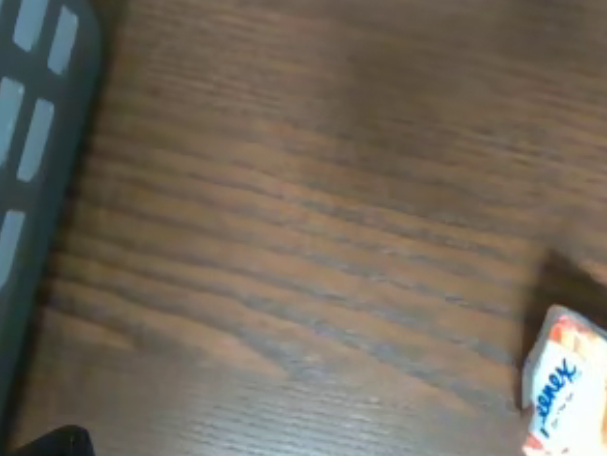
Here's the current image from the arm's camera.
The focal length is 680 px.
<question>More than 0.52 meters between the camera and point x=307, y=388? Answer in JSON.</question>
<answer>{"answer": false}</answer>
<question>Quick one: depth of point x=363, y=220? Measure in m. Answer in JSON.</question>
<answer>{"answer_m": 0.262}</answer>
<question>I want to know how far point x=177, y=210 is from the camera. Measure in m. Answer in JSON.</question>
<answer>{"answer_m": 0.273}</answer>
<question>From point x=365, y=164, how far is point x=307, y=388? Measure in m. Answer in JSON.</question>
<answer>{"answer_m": 0.089}</answer>
